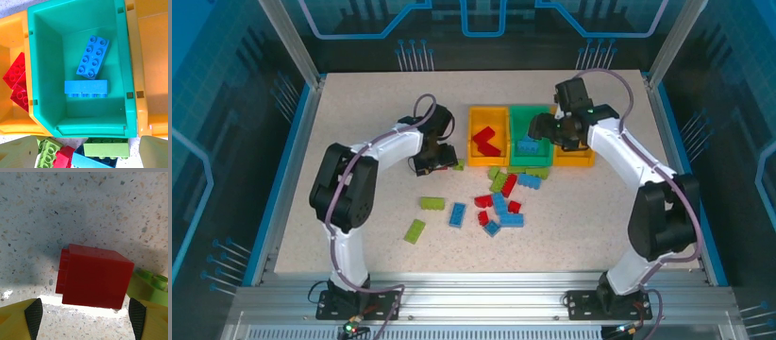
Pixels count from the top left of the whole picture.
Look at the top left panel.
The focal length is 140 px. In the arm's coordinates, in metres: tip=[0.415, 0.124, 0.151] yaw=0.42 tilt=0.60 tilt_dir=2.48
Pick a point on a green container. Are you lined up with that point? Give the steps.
Green container: at (45, 73)
Going straight down, the gripper lands at: (112, 119)
Error right in the picture ≈ -0.082 m
Error up in the picture ≈ 0.063 m
Picture right, in the arm's axes = (cos(yaw), sin(yaw)) = (cos(0.42), sin(0.42)) = (0.913, 0.408)
Picture up, in the arm's axes = (-sin(yaw), cos(yaw)) = (-0.408, 0.913)
Move = error right * picture right + error up * picture up = -0.082 * (0.913, 0.408) + 0.063 * (-0.408, 0.913) = (-0.101, 0.024) m
Target = tip + move = (0.415, 0.124) + (-0.101, 0.024) = (0.314, 0.148) m
Distance to move = sqrt((-0.101)^2 + 0.024^2) = 0.104 m
Lined up (within 0.02 m)? 0.104 >= 0.02, so no
